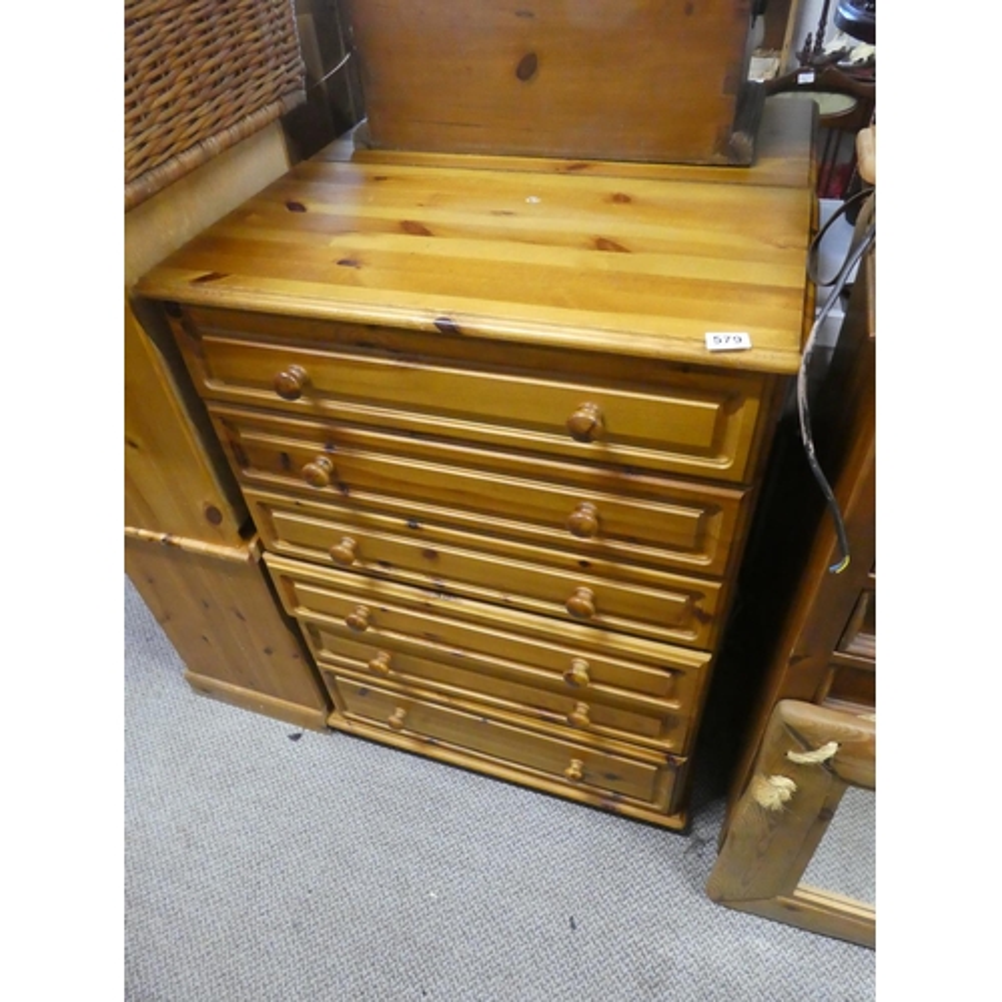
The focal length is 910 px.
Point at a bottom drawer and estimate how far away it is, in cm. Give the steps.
Location: (508, 744)
Opposite edges: (335, 696), (672, 788)
Size in the image = √((672 − 335)² + (788 − 696)²) = 349 px
Physical size ≈ 70.7 cm
Distance from the camera = focal length × physical size ÷ size in the image = 910 × 70.7 ÷ 349 = 184.3 cm
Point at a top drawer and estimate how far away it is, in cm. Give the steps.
Location: (481, 389)
Opposite edges: (181, 345), (754, 429)
Size in the image = √((754 − 181)² + (429 − 345)²) = 579 px
Physical size ≈ 76.8 cm
Distance from the camera = focal length × physical size ÷ size in the image = 910 × 76.8 ÷ 579 = 120.7 cm
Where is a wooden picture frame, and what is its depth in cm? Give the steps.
Location: (796, 820)
Opposite edges: (778, 920), (818, 706)
Size in the image = √((818 − 778)² + (920 − 706)²) = 218 px
Physical size ≈ 34.6 cm
Distance from the camera = focal length × physical size ÷ size in the image = 910 × 34.6 ÷ 218 = 144.4 cm
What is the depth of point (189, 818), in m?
1.94
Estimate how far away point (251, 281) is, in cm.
123.7
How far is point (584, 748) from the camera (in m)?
1.74
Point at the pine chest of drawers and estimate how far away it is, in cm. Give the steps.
Location: (508, 439)
Opposite edges: (453, 157), (580, 800)
Size in the image = √((580 − 453)² + (800 − 157)²) = 655 px
Physical size ≈ 94.6 cm
Distance from the camera = focal length × physical size ÷ size in the image = 910 × 94.6 ÷ 655 = 131.4 cm
